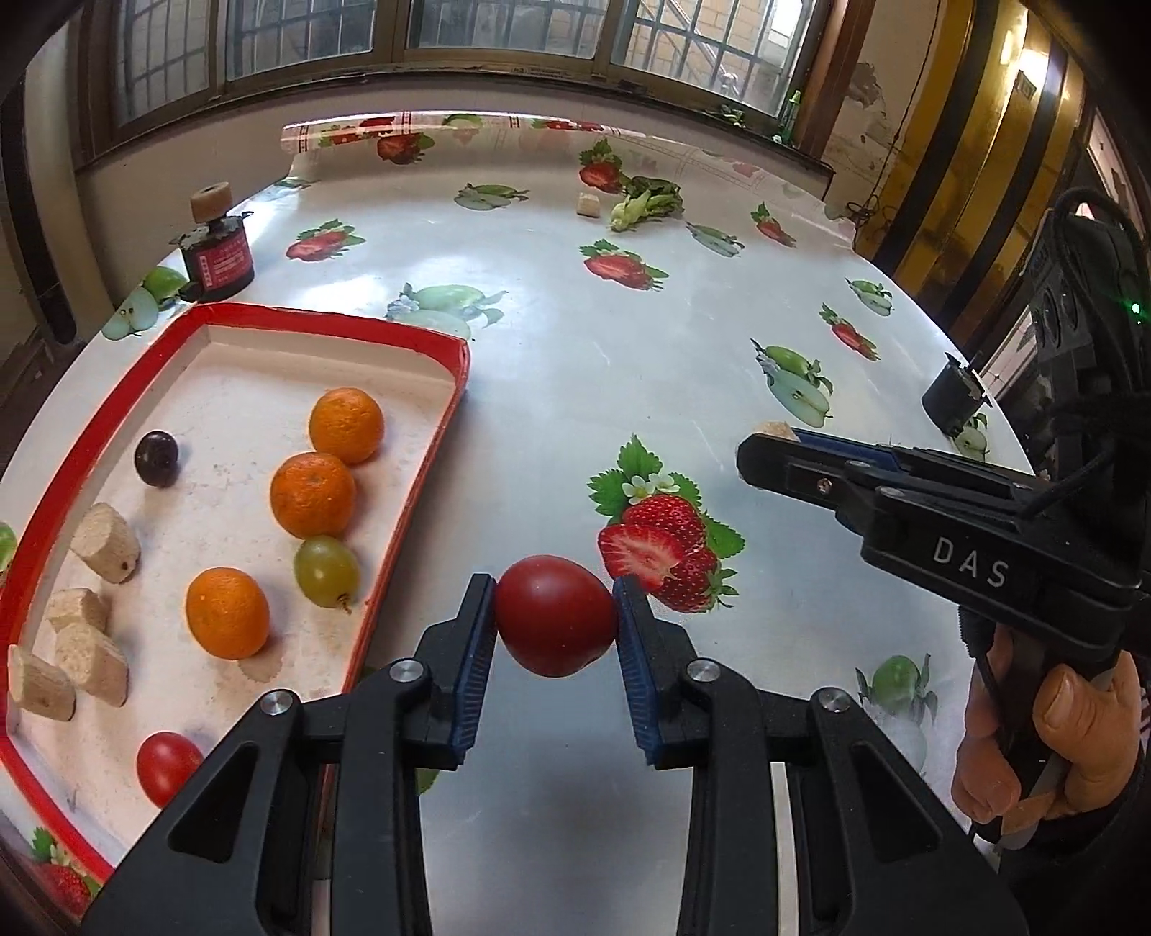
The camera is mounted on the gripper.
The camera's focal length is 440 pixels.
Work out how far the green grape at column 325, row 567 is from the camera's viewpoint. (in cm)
14.1cm

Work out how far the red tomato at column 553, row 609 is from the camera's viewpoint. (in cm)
10.4cm

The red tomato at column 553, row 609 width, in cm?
2.9cm

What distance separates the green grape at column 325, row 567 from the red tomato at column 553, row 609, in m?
0.089m

